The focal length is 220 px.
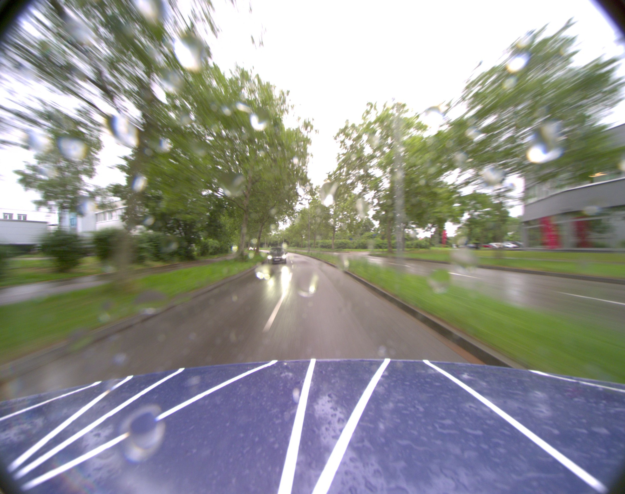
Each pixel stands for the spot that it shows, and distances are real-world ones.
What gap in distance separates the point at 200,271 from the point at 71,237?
6401 mm

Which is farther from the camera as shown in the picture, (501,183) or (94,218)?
(94,218)

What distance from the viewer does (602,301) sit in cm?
605

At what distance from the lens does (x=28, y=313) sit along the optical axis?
5.52 metres

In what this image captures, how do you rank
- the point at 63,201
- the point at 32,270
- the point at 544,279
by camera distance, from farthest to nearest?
1. the point at 63,201
2. the point at 32,270
3. the point at 544,279

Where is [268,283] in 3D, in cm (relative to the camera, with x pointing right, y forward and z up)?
(-214, 1050, -163)

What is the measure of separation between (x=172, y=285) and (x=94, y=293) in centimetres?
240

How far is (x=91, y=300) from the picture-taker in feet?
21.0

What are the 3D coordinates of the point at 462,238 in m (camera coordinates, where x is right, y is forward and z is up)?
(45.07, 66.64, 3.21)

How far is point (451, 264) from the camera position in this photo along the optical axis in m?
15.5

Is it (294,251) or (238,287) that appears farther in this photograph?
(294,251)

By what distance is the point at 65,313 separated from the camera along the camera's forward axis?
18.5 feet

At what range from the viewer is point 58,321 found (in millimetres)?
5016

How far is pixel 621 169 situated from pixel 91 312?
2001 cm

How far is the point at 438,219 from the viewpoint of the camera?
80.1 ft

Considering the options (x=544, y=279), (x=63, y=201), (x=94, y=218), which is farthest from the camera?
(x=94, y=218)

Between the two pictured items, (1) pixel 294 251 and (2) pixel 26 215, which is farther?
(2) pixel 26 215

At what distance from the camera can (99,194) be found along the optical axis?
77.0 ft

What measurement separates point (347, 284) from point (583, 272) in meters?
9.44

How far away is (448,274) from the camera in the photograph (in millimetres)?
12222

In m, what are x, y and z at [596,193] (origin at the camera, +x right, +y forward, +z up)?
(20.02, 15.55, 3.98)

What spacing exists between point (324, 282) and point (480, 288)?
241 inches

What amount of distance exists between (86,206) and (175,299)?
2648 cm
